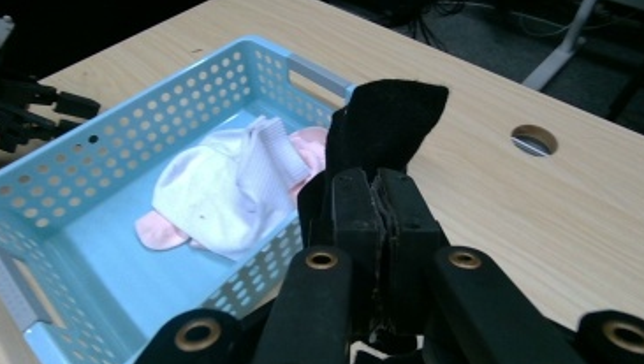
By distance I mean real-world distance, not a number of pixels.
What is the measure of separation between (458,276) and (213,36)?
591mm

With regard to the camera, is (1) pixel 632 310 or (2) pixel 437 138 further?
(2) pixel 437 138

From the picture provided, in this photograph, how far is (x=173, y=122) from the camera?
1.311 feet

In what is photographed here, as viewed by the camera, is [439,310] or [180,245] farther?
[180,245]

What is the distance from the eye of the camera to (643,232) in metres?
0.34

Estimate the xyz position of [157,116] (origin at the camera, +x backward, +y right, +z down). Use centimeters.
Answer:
(-38.3, -16.3, -6.5)

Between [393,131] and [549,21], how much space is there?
77.96 inches

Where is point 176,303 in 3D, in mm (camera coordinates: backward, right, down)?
(-320, -119, 100)

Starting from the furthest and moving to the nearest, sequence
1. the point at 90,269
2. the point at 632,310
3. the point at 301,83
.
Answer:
the point at 301,83, the point at 90,269, the point at 632,310

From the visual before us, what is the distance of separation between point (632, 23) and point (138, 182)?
2090mm

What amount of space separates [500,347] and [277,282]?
0.937ft

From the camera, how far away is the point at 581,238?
33.7 centimetres

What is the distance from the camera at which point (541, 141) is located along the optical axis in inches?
16.83

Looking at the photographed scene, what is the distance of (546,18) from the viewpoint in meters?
1.70

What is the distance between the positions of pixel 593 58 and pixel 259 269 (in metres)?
1.77

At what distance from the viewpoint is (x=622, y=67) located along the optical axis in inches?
57.43

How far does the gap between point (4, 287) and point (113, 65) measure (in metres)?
0.38

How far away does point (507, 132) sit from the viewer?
421mm

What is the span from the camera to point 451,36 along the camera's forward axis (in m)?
1.65

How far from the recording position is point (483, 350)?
2.04 inches

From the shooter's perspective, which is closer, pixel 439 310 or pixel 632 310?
pixel 439 310

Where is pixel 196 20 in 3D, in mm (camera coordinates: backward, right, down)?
(-605, -198, -256)

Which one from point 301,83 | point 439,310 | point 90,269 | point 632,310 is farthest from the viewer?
point 301,83
